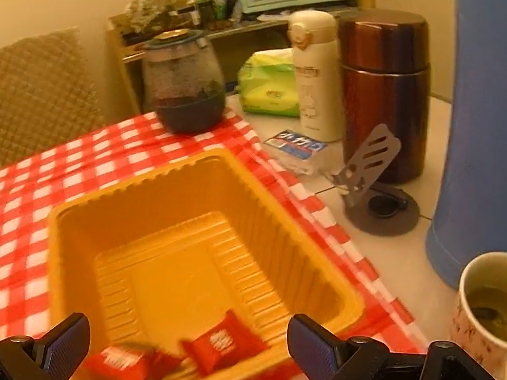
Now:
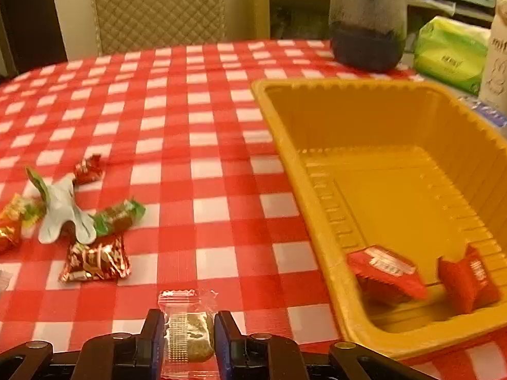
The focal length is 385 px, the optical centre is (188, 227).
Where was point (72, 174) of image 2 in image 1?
out of view
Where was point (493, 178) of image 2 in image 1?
[263, 235]
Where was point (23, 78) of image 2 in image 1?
out of view
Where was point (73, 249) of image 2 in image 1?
out of view
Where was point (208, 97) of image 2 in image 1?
[48, 210]
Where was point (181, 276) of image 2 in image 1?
out of view
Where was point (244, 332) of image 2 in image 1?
out of view
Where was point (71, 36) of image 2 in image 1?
out of view
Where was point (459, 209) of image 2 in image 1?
[242, 268]
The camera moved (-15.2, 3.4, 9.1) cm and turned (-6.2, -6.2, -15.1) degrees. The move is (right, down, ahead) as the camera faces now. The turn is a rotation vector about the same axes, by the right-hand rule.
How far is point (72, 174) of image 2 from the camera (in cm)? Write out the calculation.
Same point in image 1: out of view, so can't triangulate
Estimated depth ≈ 35.4 cm
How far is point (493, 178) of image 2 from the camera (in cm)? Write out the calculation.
Same point in image 1: (263, 235)
Lens distortion: too large to triangulate
Estimated depth ≈ 24.8 cm
